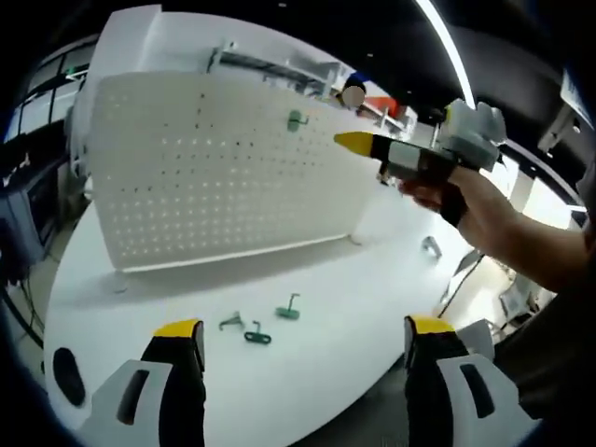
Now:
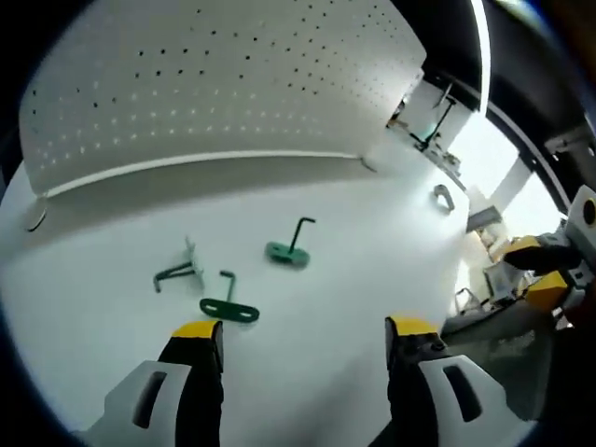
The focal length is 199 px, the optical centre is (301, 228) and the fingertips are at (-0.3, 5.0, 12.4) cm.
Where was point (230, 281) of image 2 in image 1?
[257, 325]
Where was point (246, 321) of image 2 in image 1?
[266, 343]
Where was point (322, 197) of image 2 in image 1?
[314, 275]
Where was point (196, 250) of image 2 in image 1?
[239, 311]
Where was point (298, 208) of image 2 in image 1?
[295, 286]
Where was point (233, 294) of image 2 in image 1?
[259, 331]
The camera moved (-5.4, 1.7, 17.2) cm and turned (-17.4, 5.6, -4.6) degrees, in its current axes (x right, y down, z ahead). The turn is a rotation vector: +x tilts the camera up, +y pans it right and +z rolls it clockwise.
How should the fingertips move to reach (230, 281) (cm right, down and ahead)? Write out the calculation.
Match in image 1: (257, 325)
Lens distortion: too large to triangulate
Depth by eye ~ 15.6 cm
Right of the camera ~ -6.0 cm
Down from the camera ~ 4.5 cm
Offset = (right, down, depth) - fingertips = (-6.0, 4.5, 15.6) - (-0.3, 5.0, 12.4) = (-5.7, -0.5, 3.2) cm
Between the fingers? no
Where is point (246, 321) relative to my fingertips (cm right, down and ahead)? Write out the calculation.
Match in image 1: (266, 343)
Lens distortion: too large to triangulate
Depth by eye ~ 13.3 cm
Right of the camera ~ -4.1 cm
Down from the camera ~ 7.0 cm
Offset = (right, down, depth) - fingertips = (-4.1, 7.0, 13.3) - (-0.3, 5.0, 12.4) = (-3.8, 2.0, 0.9) cm
Between the fingers? no
